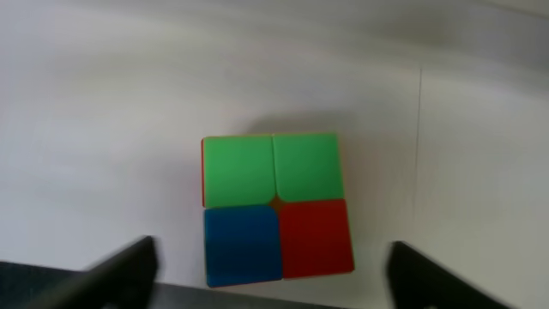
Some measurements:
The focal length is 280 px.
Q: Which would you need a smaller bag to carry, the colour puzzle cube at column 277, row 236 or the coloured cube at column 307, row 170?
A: the coloured cube
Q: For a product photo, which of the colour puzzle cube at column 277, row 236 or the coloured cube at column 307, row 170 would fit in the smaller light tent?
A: the coloured cube
